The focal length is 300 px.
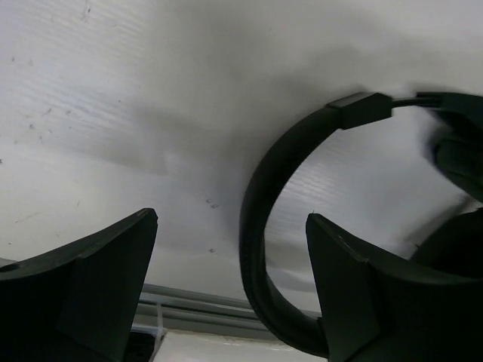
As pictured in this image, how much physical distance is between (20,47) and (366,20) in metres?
0.160

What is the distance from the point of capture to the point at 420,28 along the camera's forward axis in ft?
0.485

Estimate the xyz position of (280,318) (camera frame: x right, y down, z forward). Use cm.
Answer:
(2.4, 8.4, 18.3)

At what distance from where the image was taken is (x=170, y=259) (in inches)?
8.19

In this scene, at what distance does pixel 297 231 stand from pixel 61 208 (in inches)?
6.01

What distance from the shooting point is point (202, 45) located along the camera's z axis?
139 millimetres

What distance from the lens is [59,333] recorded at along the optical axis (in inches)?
2.84

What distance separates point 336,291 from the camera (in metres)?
0.099

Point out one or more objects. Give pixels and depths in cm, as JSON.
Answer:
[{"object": "headband", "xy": [256, 218], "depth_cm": 15.3}]

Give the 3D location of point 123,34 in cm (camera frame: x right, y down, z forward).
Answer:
(-5.3, -6.7, 13.2)

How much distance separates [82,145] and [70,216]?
50 mm

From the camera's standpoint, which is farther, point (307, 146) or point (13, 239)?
point (13, 239)

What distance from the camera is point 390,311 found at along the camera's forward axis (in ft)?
0.207

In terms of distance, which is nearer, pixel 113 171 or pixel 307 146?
pixel 307 146

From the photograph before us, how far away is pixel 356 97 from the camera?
0.496 ft

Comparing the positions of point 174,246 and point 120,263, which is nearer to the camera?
point 120,263

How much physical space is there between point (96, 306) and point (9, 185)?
118 mm

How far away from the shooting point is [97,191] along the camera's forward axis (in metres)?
0.172
